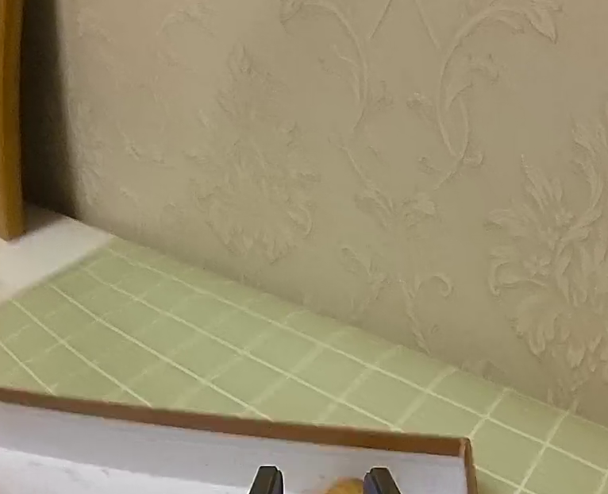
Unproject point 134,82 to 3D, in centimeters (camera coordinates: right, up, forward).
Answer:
(-14.9, 14.9, 50.1)

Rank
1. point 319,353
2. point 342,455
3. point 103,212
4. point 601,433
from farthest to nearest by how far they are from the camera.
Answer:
point 103,212 > point 319,353 > point 601,433 > point 342,455

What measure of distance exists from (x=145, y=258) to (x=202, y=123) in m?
0.12

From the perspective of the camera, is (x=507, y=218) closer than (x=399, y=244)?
Yes

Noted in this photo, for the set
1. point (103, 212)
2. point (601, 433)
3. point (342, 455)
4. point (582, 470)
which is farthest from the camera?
point (103, 212)

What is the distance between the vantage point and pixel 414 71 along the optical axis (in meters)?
0.34

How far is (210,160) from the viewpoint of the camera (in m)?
0.47

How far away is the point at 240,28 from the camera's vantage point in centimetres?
40.7

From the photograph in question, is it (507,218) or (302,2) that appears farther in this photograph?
(302,2)

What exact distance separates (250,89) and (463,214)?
0.18 m

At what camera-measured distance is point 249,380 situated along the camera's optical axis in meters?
0.34

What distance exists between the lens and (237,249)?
1.580 feet

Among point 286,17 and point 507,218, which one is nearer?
point 507,218

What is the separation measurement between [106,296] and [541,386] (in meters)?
0.32

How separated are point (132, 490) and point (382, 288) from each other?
214mm

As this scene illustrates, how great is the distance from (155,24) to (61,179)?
25.4cm

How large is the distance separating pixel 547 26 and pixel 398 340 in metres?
0.23

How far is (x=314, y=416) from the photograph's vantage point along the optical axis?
0.31m

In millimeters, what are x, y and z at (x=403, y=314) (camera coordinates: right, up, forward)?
(67, -45, 396)

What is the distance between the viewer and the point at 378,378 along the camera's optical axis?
0.34 meters

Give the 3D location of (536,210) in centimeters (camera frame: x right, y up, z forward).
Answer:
(12.8, 2.3, 31.4)

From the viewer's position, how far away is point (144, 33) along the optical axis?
47.1cm

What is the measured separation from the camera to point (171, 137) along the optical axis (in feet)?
1.61
